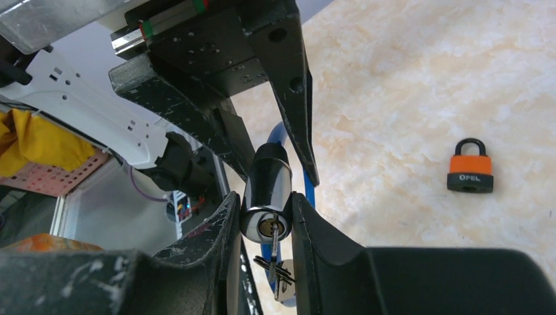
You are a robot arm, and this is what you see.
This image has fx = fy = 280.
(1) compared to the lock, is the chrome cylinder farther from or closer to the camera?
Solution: closer
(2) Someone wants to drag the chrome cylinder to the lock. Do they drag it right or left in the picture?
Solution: right
